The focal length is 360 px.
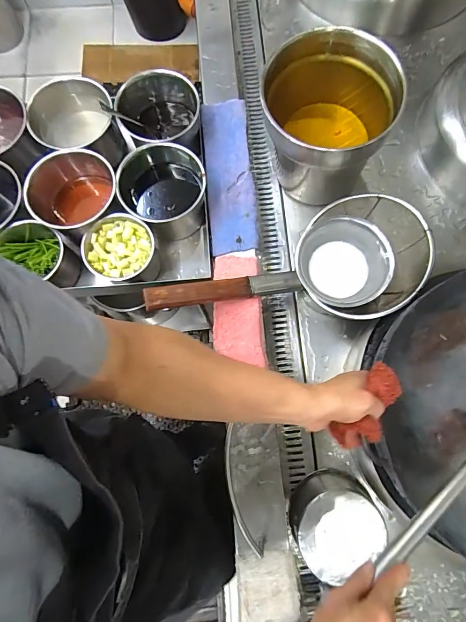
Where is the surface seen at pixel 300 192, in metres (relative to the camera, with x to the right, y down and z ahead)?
(0.152, -0.256, 0.784)

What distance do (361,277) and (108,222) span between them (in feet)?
1.554

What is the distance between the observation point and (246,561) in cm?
54.2

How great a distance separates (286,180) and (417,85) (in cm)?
44.0

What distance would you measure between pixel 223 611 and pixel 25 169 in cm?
138.1

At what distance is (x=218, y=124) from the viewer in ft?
2.518

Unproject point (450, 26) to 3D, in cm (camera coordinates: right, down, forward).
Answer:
(56.4, -73.0, 90.8)

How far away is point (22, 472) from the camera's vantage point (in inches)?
8.76

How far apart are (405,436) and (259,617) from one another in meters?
0.337

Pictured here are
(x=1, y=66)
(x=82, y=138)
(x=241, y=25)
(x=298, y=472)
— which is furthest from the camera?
(x=1, y=66)

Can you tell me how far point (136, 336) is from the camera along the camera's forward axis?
0.379 meters

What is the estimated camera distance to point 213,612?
1243mm

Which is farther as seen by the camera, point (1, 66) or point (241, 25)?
point (1, 66)

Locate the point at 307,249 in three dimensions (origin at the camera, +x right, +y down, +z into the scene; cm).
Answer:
(14.3, -11.4, 67.1)

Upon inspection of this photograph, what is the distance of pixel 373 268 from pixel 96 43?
1885 mm

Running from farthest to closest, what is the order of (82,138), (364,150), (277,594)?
(82,138), (364,150), (277,594)

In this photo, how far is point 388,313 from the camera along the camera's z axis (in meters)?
0.607

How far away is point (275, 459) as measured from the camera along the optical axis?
58.7 centimetres

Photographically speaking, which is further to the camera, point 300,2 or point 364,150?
point 300,2

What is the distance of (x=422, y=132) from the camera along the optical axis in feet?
2.608

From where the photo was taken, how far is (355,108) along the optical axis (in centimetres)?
69.7

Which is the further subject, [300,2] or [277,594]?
[300,2]

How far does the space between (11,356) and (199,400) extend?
0.671 ft
